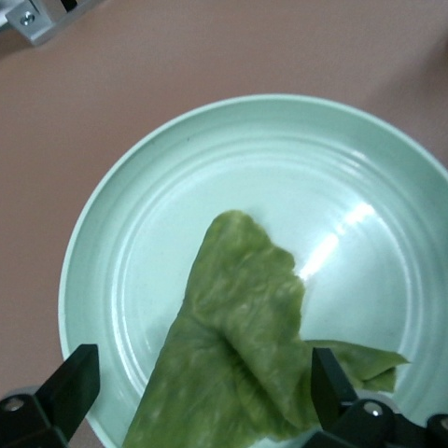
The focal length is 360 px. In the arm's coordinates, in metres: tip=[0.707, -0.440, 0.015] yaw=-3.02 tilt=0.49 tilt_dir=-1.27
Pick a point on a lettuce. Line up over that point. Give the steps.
Lettuce: pixel (239, 355)
Going straight down, the gripper lands at: (206, 364)
Gap right in the picture ≈ 0.016 m
Gap up in the picture ≈ 0.004 m
Picture right, in the arm's axes = (cos(yaw), sin(yaw)) = (cos(-3.02), sin(-3.02)) = (-0.993, -0.121)
Picture up, in the arm's axes = (-sin(yaw), cos(yaw)) = (0.121, -0.993)
Move = gap right × picture right + gap up × picture up = 0.016 × (-0.993, -0.121) + 0.004 × (0.121, -0.993) = (-0.015, -0.006) m
New position = tip + move = (0.707, -0.440) + (-0.015, -0.006) = (0.692, -0.446) m
Length of the move = √((-0.015)² + (-0.006)²) = 0.016 m
Lined up before moving (within 0.02 m)? 0.016 < 0.02, so yes
